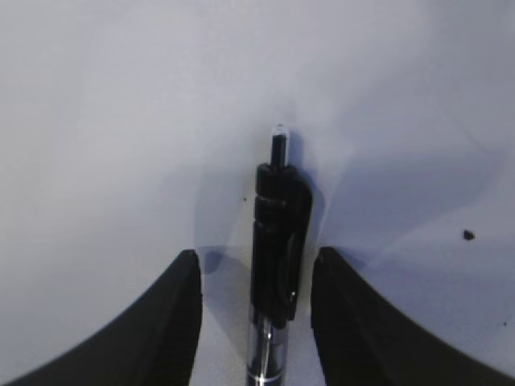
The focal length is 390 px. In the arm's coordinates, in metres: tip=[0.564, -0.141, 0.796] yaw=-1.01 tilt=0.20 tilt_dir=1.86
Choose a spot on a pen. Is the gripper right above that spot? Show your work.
Pen: at (273, 265)
Where the gripper would land: (255, 260)
Offset right in the picture ~ 0.007 m
Offset up in the picture ~ 0.003 m
Picture right, in the arm's axes = (cos(yaw), sin(yaw)) = (cos(-1.01), sin(-1.01)) = (0.532, -0.847)
Picture up, in the arm's axes = (-sin(yaw), cos(yaw)) = (0.847, 0.532)
Move = offset right * picture right + offset up * picture up = 0.007 * (0.532, -0.847) + 0.003 * (0.847, 0.532) = (0.006, -0.004) m
Goal = tip + move = (0.564, -0.141) + (0.006, -0.004) = (0.570, -0.145) m
Distance to move = sqrt(0.006**2 + (-0.004)**2) = 0.007 m
Lined up (within 0.02 m)? 0.007 < 0.02, so yes
